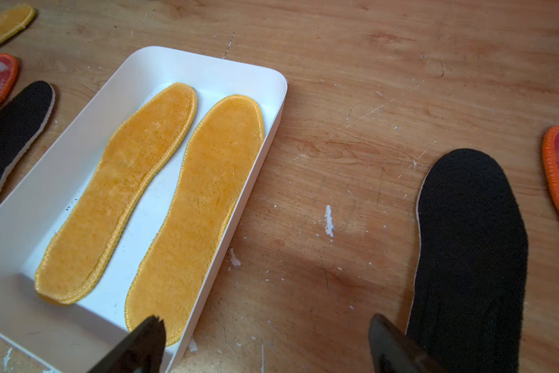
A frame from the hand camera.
1. Should the gripper move right or left so that it ends up farther from the yellow insole located at (146, 140)?
Right
2. In this photo, is the black insole located at (470, 276) on the right or the left side of the gripper?
Right
3. The black insole located at (470, 276) won't move. To reach it, does the yellow insole located at (146, 140) go up or down in the image?
Down
